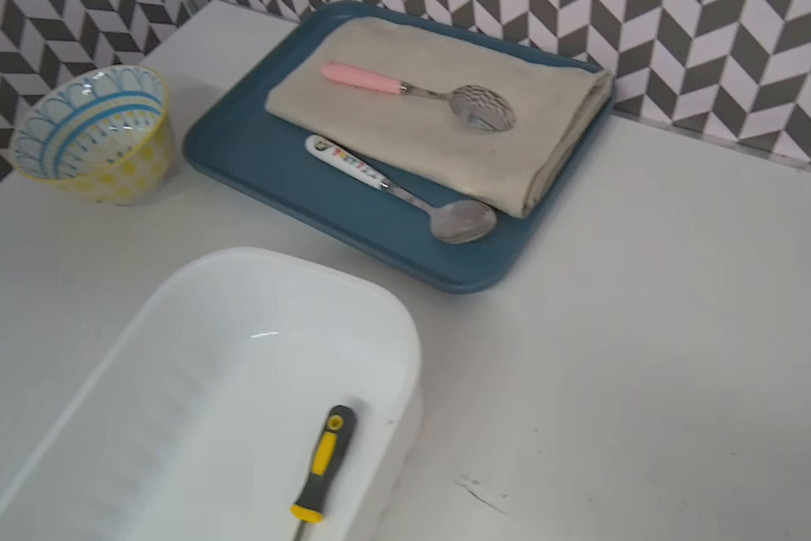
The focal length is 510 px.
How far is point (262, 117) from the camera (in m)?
0.434
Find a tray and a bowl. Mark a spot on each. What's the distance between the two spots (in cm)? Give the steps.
Tray: pixel (245, 147), depth ≈ 41.9 cm
Bowl: pixel (92, 144), depth ≈ 44.9 cm
Difference in the image plane ≈ 14.6 cm
Depth difference = 44.9 - 41.9 = 3.0 cm
Straight-line distance = √(difference in the image plane² + depth difference²) = √(14.6² + 3.0²) = 14.9 cm
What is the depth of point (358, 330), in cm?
29.3
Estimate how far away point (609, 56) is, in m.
0.366
